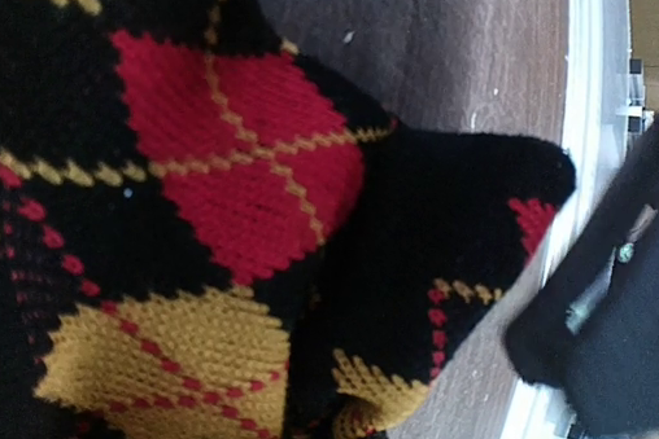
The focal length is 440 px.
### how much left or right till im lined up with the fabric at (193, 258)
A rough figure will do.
Estimate: 2 cm left.

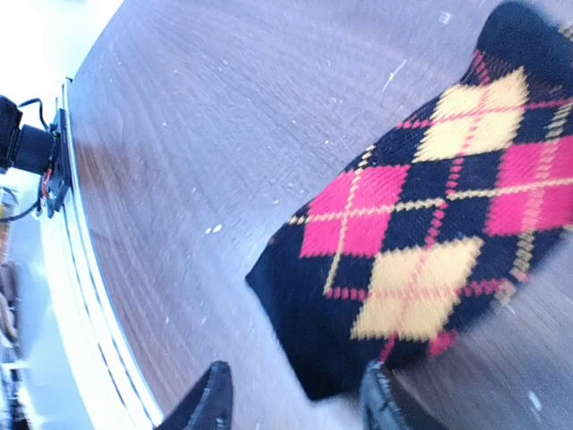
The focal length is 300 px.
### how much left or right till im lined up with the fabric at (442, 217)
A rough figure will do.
Estimate: 5 cm right.

